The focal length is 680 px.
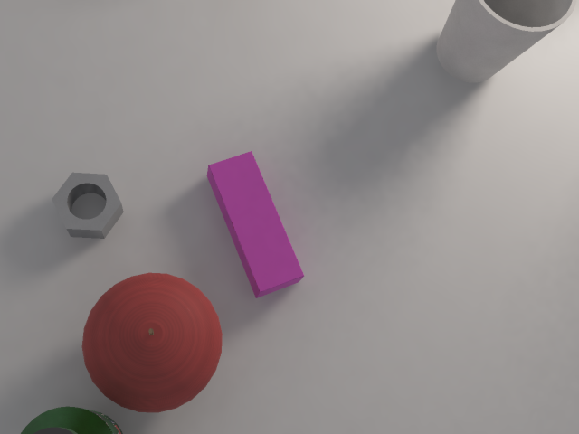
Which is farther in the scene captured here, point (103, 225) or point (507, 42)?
point (507, 42)

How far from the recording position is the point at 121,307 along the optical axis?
1.223 feet

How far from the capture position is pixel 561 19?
45.4 centimetres

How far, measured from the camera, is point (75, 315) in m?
0.435

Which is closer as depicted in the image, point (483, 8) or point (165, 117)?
point (483, 8)

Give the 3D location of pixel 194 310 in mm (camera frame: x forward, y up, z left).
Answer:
(382, -53, 53)

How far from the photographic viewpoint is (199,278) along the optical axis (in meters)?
0.455

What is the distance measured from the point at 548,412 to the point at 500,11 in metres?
0.293

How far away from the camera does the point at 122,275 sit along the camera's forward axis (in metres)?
0.448

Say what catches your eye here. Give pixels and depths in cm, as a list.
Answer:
- nut [82, 187]: 44.7 cm
- block [254, 224]: 45.0 cm

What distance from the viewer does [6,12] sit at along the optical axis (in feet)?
1.606

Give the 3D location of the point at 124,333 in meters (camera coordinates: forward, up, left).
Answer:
(0.366, -0.063, 0.089)

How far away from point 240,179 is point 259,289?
0.076 metres

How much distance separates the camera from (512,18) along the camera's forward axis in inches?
20.53

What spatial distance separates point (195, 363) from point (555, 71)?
370 mm

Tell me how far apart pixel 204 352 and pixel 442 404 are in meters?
0.175

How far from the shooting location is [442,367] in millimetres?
465

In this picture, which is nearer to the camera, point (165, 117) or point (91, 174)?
point (91, 174)
